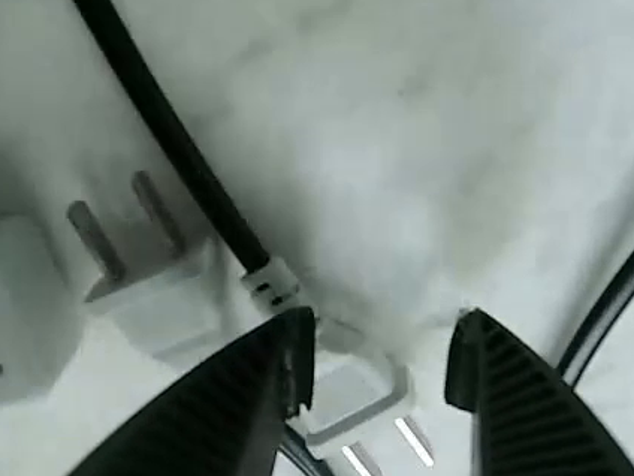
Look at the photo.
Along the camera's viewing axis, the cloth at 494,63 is 4.5 in out.
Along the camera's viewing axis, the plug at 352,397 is 5.0 in out.
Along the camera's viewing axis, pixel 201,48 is 4.5 in out.
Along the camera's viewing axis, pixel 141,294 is 4.7 in out.
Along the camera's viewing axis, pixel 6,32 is 4.5 in out.
